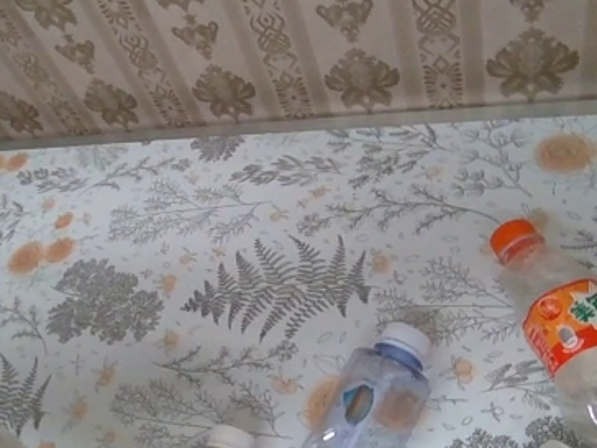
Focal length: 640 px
Q1. i need the depth for the orange-cap bottle located at x=583, y=338
A1. ~37.7 cm.

Q2. Please compute the straight-line distance between the orange-cap bottle located at x=583, y=338 and the blue bottle located at x=353, y=422.
A2. ~14.2 cm.

Q3. What's the range from the camera to pixel x=405, y=340?
A3. ~42.1 cm.

Q4. Need the farther of the blue bottle located at x=353, y=422 and pixel x=104, y=276 from the camera.
A4. Pixel x=104, y=276.

Q5. What is the depth value of pixel x=140, y=192?
A5. ~63.9 cm.

Q6. If you measured straight from pixel x=524, y=28 to pixel x=140, y=192 with a ruler, what would you get?
A6. ~37.0 cm.

Q7. Distance between pixel x=555, y=266 and pixel x=353, y=355 please
A7. ~13.5 cm.

